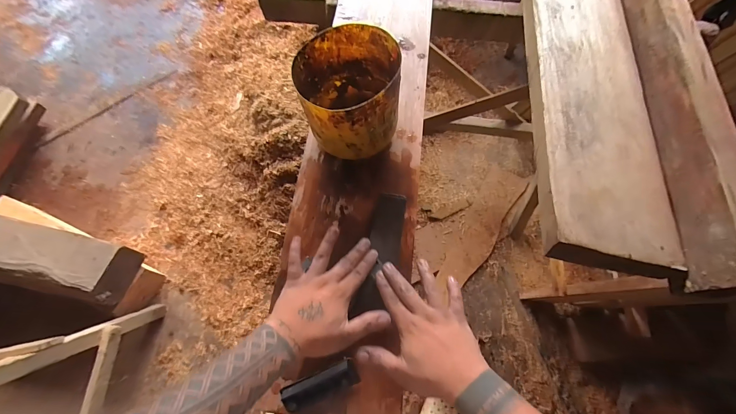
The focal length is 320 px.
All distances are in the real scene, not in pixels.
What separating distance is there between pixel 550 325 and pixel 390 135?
1264 millimetres

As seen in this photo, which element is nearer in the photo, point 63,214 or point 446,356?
point 446,356

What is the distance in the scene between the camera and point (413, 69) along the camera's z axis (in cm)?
69.0

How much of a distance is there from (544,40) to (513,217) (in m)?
0.965

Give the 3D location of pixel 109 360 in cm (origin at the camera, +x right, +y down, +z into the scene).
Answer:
(-85.7, 50.8, 105.4)

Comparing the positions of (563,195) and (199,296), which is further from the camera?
(199,296)

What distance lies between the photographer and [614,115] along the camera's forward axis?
26.46 inches

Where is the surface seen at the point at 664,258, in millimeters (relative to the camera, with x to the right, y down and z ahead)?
(526, 92, 566)

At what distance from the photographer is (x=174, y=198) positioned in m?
1.524

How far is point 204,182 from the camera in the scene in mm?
1538

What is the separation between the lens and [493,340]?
1.359 meters

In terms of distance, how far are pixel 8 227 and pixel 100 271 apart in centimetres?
48.0

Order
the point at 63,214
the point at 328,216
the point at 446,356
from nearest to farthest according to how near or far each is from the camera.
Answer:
the point at 446,356, the point at 328,216, the point at 63,214

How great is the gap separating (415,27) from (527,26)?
30.8 centimetres

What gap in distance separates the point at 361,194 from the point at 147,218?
139.2 cm

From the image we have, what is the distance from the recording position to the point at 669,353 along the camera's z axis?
129.9cm

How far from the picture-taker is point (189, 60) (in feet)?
6.359

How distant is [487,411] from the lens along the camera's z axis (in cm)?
34.7

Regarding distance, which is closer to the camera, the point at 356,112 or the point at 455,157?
the point at 356,112

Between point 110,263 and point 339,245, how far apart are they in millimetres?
1046

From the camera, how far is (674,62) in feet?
2.117

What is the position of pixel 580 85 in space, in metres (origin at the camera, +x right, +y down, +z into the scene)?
(0.470, -0.268, 0.704)

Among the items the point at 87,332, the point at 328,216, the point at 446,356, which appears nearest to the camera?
the point at 446,356
